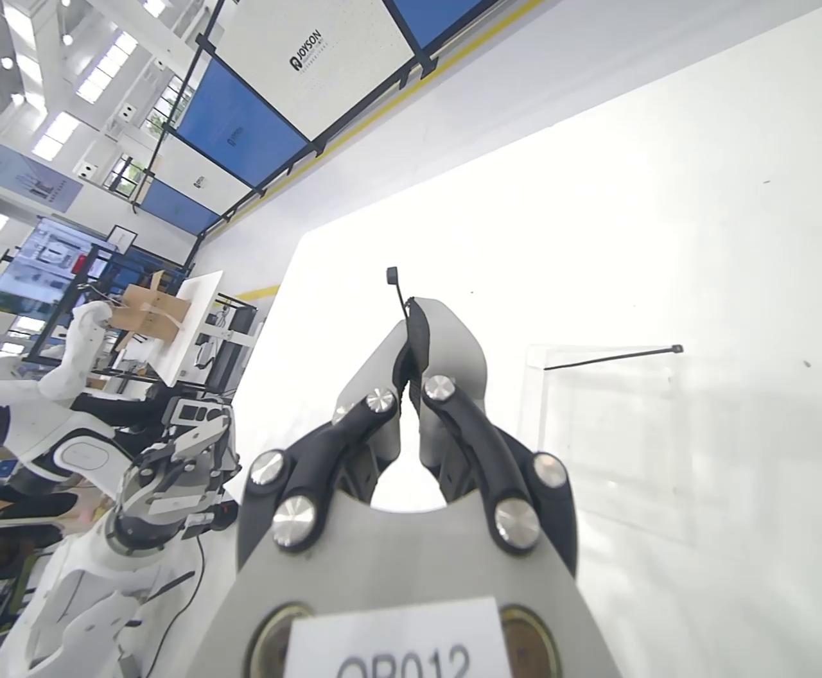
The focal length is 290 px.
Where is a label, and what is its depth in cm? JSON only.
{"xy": [395, 632], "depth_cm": 4.4}
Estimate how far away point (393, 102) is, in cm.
214.2
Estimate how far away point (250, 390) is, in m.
0.602
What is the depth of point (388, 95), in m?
2.221
